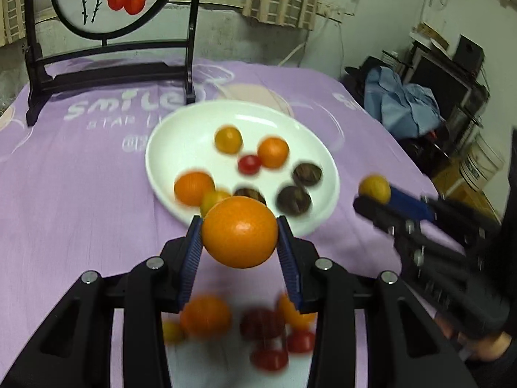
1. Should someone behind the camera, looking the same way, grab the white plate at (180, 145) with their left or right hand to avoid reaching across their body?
left
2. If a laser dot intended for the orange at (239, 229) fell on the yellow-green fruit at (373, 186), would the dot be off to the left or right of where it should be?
right
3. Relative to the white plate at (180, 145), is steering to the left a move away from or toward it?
toward
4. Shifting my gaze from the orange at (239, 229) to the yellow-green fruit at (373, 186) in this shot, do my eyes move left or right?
right
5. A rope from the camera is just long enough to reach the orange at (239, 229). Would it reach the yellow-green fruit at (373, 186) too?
no
